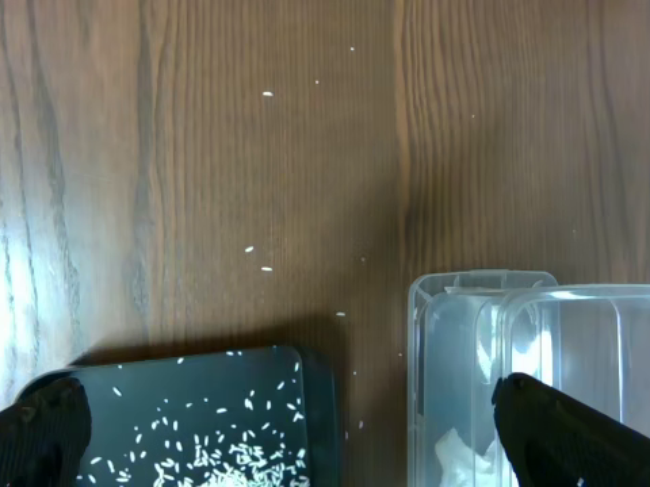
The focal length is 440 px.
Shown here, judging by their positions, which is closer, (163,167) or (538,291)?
(538,291)

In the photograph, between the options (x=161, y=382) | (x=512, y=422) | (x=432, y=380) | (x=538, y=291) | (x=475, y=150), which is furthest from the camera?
(x=475, y=150)

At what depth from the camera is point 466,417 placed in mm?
315

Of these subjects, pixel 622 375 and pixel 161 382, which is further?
pixel 622 375

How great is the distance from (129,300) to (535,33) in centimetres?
40.4

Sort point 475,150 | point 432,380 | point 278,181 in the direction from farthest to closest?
point 475,150 > point 432,380 > point 278,181

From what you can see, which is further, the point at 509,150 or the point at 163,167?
the point at 509,150

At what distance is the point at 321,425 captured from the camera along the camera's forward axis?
0.325 meters

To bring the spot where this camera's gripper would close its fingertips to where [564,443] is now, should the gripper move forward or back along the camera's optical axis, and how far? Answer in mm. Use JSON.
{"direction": "back", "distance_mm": 18}

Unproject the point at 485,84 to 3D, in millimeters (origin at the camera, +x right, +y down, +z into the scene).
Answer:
(134, -134, 382)

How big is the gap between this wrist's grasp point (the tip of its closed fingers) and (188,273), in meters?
0.219

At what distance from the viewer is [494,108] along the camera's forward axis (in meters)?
0.385

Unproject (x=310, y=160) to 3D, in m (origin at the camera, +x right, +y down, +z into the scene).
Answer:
(-0.011, -0.062, 0.328)

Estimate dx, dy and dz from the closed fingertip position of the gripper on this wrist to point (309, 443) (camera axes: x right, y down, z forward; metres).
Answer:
(-0.003, 0.113, 0.227)

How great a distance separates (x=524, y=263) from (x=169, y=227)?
0.972 ft

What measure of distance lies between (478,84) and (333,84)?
13.1cm

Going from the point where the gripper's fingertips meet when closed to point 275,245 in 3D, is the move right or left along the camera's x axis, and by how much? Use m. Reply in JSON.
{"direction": "left", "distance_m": 0.027}

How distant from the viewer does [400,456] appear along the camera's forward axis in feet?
1.147

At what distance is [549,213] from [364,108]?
0.193m

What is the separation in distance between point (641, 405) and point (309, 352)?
23.2 cm

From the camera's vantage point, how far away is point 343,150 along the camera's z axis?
1.105ft

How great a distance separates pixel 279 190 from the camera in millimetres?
319

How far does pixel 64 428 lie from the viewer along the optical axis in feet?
0.267

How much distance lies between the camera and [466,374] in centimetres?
31.6

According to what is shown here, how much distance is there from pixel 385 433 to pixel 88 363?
22.4 centimetres

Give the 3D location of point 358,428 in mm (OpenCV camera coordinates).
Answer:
(25, 141, 338)

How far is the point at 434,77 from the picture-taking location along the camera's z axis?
365mm
